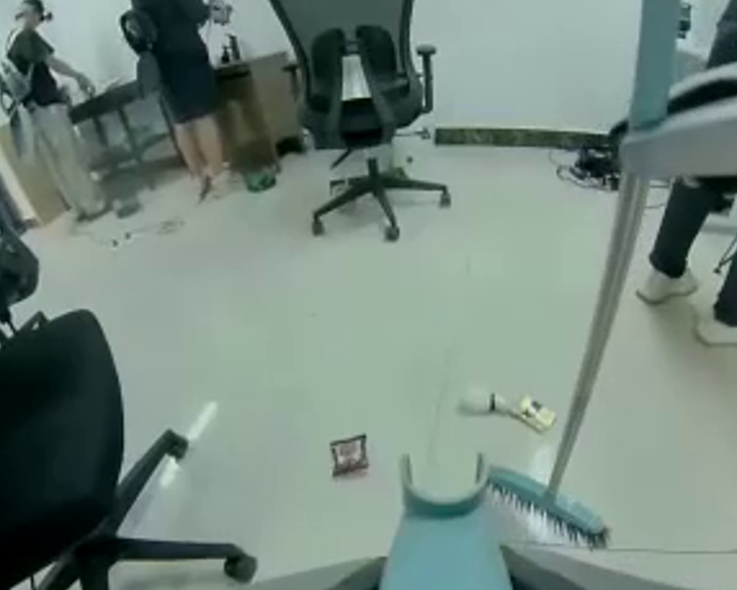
Input: Depth of the surface at (459, 372) from the viewer? (in m) Tell me briefly.
Output: Maybe 1.03 m.
Input: The surface at (207, 302): less than 0.9 m from camera? (yes/no)
Output: No.
Input: The surface at (204, 32) or the surface at (722, 356), which one's closer? Answer in a sentence.
Output: It's the surface at (722, 356).
Input: Estimate the camera's range to the paler scrap at (511, 405). (in m) Answer in a sentence.
Output: It's roughly 0.90 m from the lens.
Input: the depth at the surface at (282, 209)? (in m) Tell me briefly.
Output: Approximately 2.16 m.
Input: For this image, determine the depth of the surface at (292, 73). (in m) Tell me briefly.
Output: 1.61 m, roughly.
Input: From where this photo was taken, how far away is the surface at (292, 539)? (in m) Answer in a sentence.
Output: It's about 0.74 m away.
Input: Tell me how far it is between the paler scrap at (511, 405) and the surface at (459, 372). (in m) Tell me briefly.
Output: Somewhere around 0.18 m.
